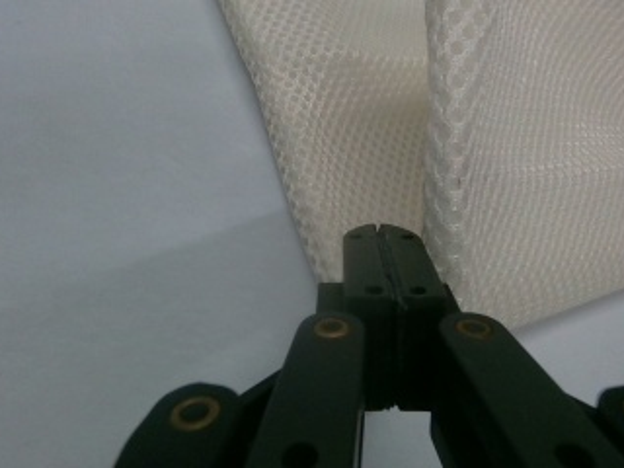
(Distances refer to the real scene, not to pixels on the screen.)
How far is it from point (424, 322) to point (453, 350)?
1.2 cm

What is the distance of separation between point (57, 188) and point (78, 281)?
2.9 cm

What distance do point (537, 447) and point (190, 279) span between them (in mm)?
101

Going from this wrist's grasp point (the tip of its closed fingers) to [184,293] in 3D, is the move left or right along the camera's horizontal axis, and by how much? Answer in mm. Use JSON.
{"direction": "left", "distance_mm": 53}

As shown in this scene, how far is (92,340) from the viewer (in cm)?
11.4

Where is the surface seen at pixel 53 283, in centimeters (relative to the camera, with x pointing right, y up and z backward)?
(-6.8, -1.3, -11.6)

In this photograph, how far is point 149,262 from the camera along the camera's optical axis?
4.93 inches

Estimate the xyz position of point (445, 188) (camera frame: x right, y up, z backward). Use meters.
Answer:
(0.039, 0.013, -0.120)

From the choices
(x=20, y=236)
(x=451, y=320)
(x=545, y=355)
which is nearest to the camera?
(x=451, y=320)

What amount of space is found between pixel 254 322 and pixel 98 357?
0.041 meters

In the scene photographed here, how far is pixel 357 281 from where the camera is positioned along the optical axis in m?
0.083

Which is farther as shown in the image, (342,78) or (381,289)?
(342,78)

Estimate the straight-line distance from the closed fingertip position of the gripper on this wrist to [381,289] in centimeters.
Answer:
3.3

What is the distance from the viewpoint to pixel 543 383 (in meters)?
0.057

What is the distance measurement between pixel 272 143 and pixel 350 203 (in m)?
0.035

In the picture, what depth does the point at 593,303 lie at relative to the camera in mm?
169

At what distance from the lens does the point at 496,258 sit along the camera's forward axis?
14.5 cm

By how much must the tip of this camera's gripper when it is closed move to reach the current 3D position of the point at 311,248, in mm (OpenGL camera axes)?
(-17, 3, -15)

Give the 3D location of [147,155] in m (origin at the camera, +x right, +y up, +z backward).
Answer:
(-0.052, 0.025, -0.137)

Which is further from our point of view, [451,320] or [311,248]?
[311,248]

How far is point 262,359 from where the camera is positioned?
4.90 inches

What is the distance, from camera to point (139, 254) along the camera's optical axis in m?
0.125

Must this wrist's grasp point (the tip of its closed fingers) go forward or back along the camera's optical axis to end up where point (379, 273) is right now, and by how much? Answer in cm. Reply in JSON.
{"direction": "back", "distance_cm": 2.7}

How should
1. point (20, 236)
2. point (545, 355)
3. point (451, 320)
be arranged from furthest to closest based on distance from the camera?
point (545, 355)
point (20, 236)
point (451, 320)

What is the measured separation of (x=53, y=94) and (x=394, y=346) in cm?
12.8

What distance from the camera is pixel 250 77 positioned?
0.161 meters
